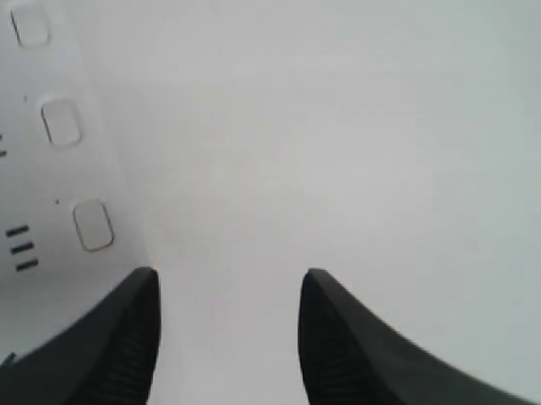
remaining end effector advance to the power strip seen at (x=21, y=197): 7 centimeters
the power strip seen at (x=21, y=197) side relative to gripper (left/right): left
